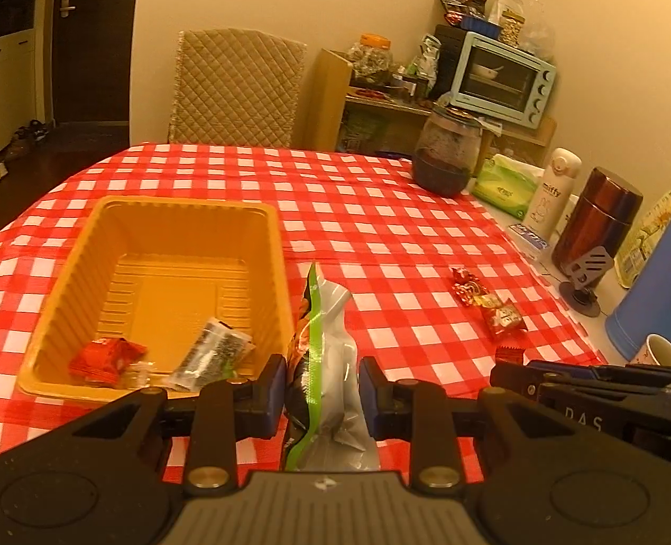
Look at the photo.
* **the point at (212, 187) camera distance:** 603 millimetres
* **the point at (514, 411) vs the point at (316, 459) closest:** The point at (514, 411)
* **camera depth of the point at (569, 85):** 1237 millimetres
* **depth of the point at (381, 123):** 1582 millimetres
* **the point at (94, 127) distance from the point at (212, 187):** 2886 millimetres
* **nearer to lens (the point at (190, 339) / the point at (94, 127)):** The point at (190, 339)
